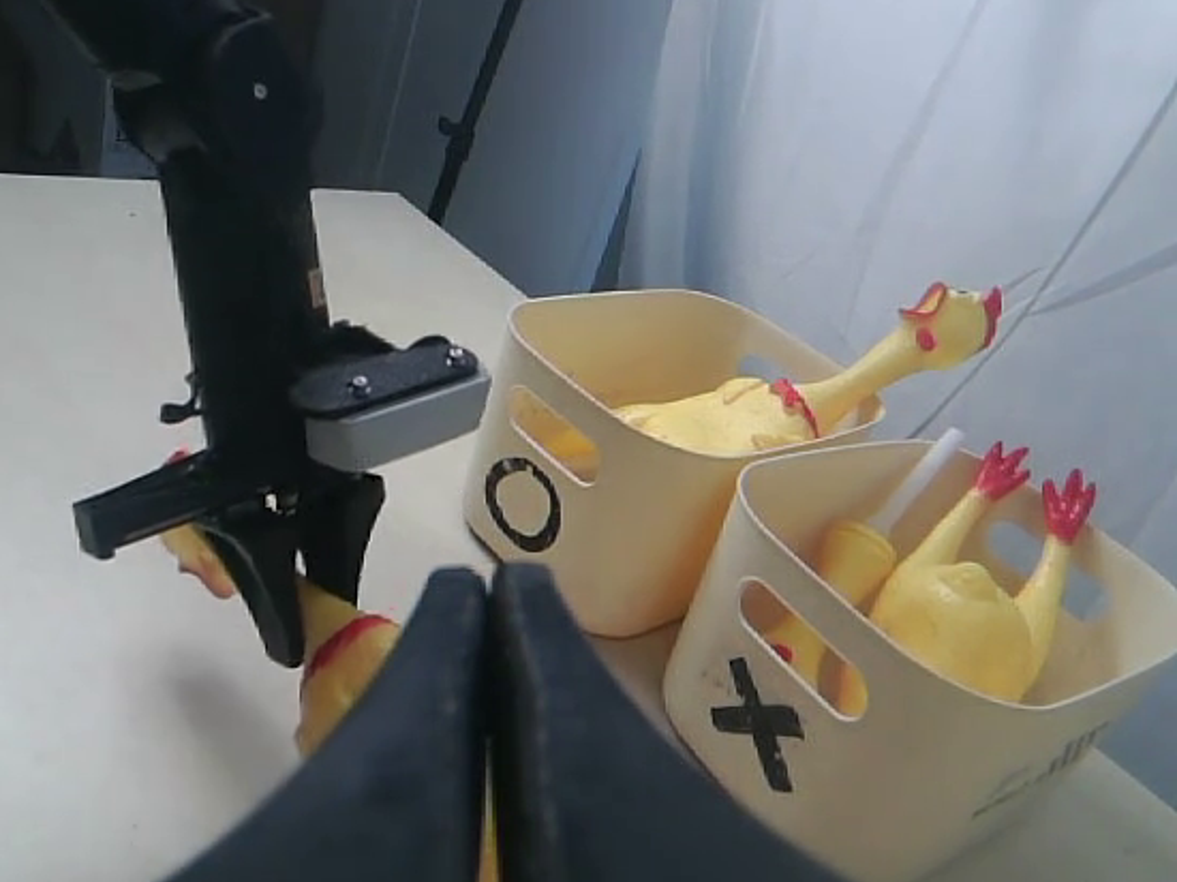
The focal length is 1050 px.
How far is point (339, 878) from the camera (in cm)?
6.2
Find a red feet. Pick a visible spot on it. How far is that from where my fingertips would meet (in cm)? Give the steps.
Where the fingertips would meet: at (484, 639), depth ≈ 12.0 cm
Red feet: at (1064, 510), depth ≈ 62.5 cm
Forward = object depth − fingertip depth = 62.5 − 12.0 = 50.5 cm
Right of the fingertips ≈ 33.9 cm
Down from the fingertips ≈ 5.7 cm
Distance = √(forward² + right² + down²) = √(50.5² + 33.9² + 5.7²) = 61.1 cm
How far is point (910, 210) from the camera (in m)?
0.912
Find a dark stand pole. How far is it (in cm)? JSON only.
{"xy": [461, 131], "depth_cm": 128.4}
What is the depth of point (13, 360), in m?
0.699
